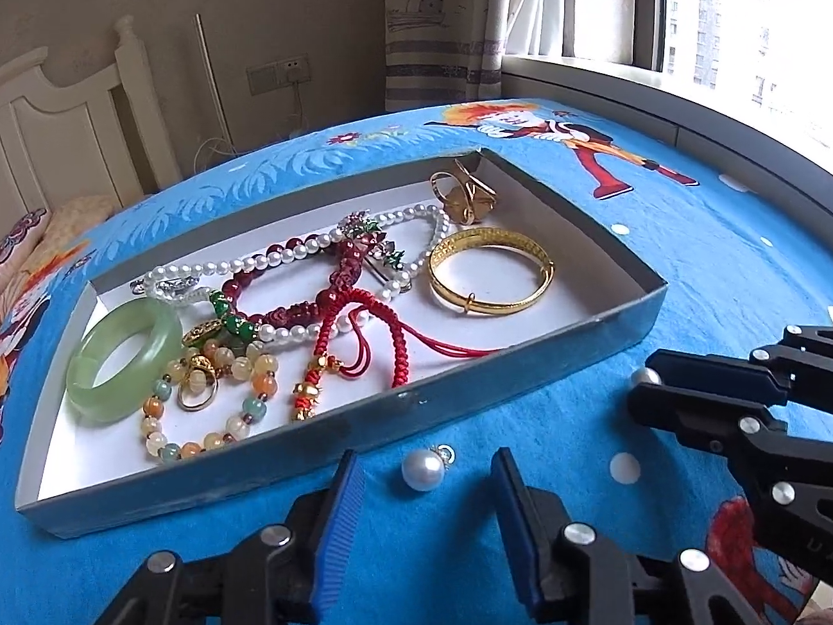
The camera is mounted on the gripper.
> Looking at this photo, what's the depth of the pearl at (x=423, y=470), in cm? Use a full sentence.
In this image, the depth of the pearl at (x=423, y=470) is roughly 12.2 centimeters.
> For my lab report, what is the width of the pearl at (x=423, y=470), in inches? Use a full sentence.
A grasp on the pearl at (x=423, y=470) requires a jaw opening of about 0.5 inches.
